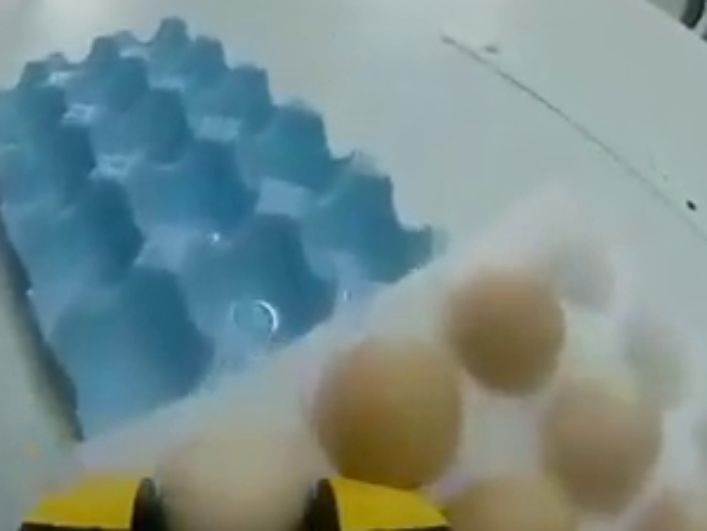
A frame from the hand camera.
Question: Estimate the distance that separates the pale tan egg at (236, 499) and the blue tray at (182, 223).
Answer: 0.110 m

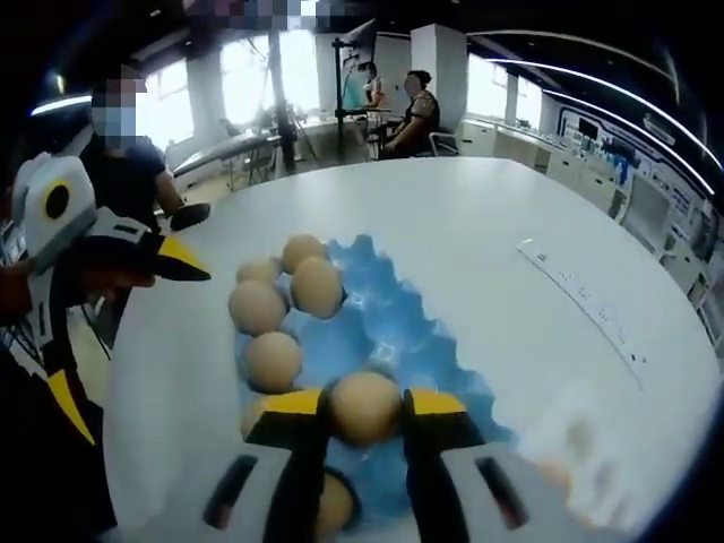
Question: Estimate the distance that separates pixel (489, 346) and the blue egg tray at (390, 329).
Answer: 0.092 m

